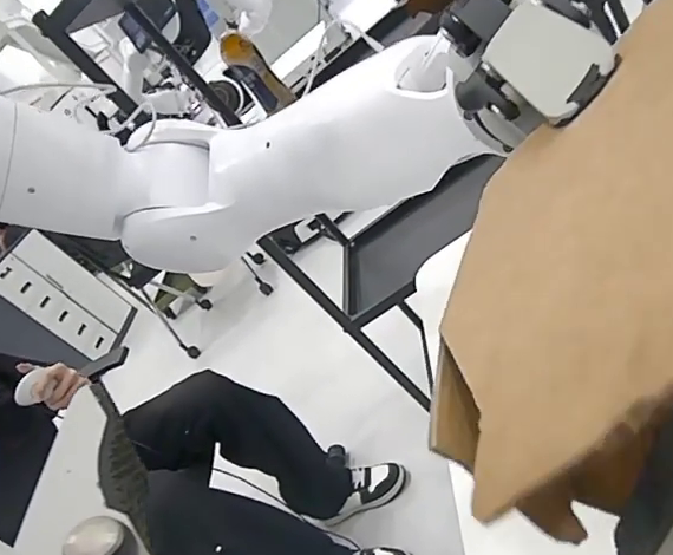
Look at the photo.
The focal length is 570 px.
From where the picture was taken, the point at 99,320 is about 2.149 m away.
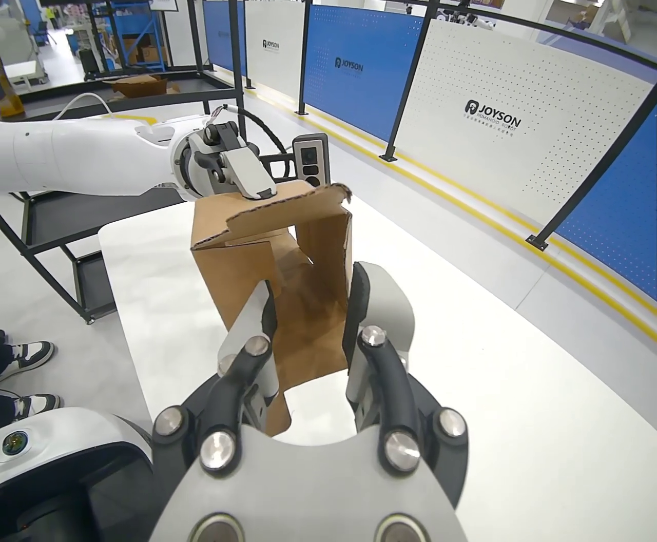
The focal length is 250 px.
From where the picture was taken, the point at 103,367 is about 0.815 m away.
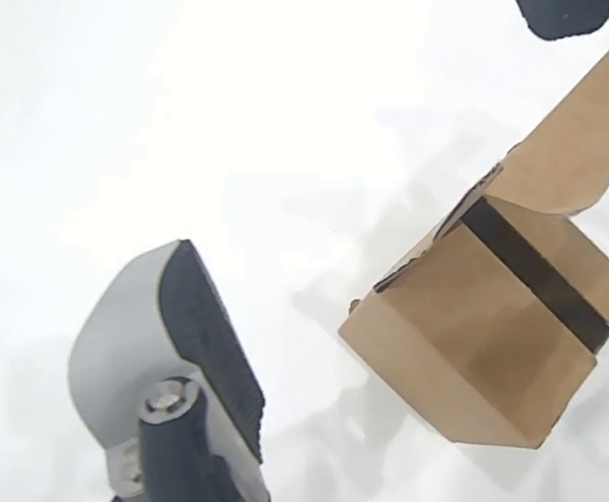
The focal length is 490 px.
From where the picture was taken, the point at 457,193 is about 0.271 m away.
